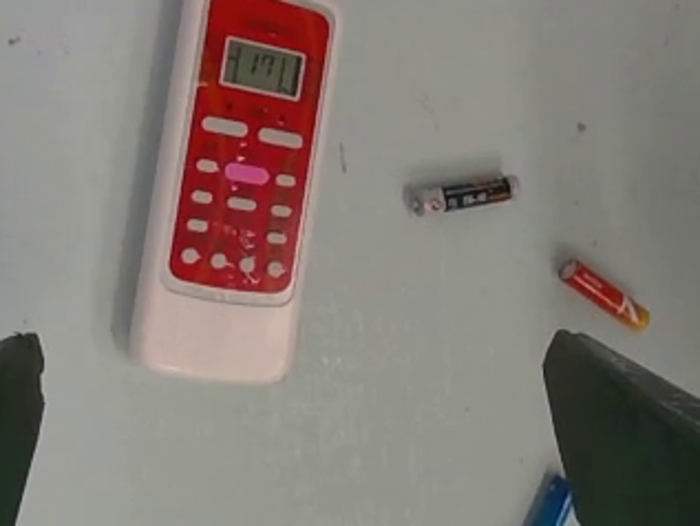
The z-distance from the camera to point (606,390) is 5.0 inches.
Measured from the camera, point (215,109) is 10.7 inches away.
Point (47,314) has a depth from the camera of 10.6 inches.
